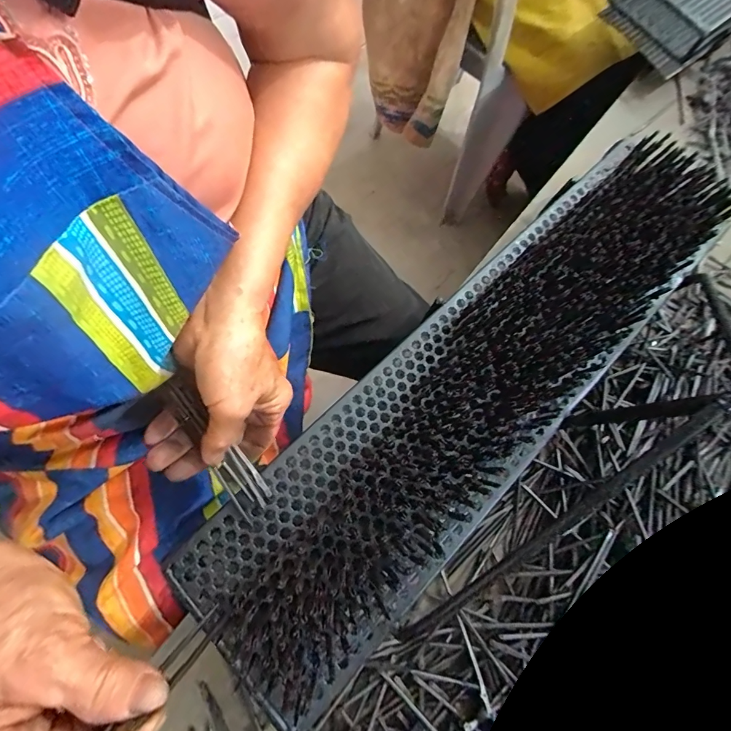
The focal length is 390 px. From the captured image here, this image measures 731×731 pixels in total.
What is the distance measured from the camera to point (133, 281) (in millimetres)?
207

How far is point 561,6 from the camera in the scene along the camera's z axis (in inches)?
24.43

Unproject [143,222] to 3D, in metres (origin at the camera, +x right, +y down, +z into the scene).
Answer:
(-0.109, -0.071, 0.188)

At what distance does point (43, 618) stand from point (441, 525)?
0.779 ft

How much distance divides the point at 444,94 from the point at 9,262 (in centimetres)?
82.1

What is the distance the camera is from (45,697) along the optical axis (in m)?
0.18

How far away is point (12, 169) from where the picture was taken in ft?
0.45

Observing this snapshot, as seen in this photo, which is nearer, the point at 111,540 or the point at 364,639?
the point at 364,639

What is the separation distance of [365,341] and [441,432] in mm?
184

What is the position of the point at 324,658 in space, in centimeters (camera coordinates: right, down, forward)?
(-2.9, 19.8, 28.5)

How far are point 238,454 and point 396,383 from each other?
0.14 meters

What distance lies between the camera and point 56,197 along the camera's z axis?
15.5 centimetres

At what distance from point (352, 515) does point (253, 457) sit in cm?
8.8

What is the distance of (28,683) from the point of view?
6.83 inches

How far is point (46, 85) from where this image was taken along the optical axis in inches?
5.35

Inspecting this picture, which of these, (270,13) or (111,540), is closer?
(270,13)

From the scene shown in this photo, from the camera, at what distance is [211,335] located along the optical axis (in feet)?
0.80

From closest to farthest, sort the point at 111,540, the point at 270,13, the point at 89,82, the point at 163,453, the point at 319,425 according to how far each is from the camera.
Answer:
1. the point at 89,82
2. the point at 270,13
3. the point at 163,453
4. the point at 319,425
5. the point at 111,540

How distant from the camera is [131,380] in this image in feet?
0.81

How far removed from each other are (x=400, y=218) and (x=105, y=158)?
1.03 m

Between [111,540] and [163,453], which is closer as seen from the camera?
[163,453]

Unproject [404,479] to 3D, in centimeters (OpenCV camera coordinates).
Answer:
(3.0, 8.8, 31.7)

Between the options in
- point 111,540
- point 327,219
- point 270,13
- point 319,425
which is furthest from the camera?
point 327,219
